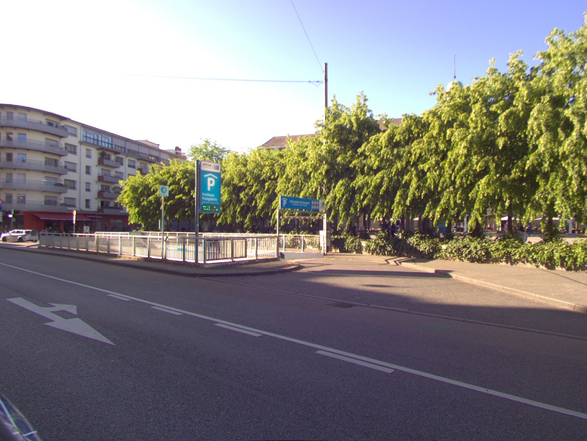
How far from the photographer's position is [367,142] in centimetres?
1869

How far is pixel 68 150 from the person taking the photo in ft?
192

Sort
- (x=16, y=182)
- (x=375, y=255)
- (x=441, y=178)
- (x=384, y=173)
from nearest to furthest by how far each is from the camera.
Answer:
1. (x=441, y=178)
2. (x=384, y=173)
3. (x=375, y=255)
4. (x=16, y=182)

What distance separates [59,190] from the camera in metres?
55.1

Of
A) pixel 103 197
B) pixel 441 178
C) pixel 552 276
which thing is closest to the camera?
pixel 552 276

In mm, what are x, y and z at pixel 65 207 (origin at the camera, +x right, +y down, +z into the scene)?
(-35173, -1969, 56215)

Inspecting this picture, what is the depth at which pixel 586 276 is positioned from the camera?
10759 mm

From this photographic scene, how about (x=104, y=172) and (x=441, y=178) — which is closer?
(x=441, y=178)

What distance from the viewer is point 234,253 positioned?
1440cm

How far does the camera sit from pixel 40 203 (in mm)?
53535

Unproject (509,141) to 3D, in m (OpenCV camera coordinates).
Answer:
(7.41, -2.64, 12.61)

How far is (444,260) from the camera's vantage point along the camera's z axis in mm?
15690

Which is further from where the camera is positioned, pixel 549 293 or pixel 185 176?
pixel 185 176

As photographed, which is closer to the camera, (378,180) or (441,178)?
(441,178)

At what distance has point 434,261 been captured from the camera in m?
15.5

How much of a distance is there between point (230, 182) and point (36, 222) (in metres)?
40.8

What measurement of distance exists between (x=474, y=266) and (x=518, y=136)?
15.5ft

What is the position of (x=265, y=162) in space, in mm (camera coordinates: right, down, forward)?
(-2061, -4156, 27199)

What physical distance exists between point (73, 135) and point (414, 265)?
6290cm

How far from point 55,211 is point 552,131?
2418 inches

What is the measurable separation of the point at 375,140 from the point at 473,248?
6.71 m

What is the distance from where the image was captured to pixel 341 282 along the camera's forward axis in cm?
1080

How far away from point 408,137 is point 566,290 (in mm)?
9944
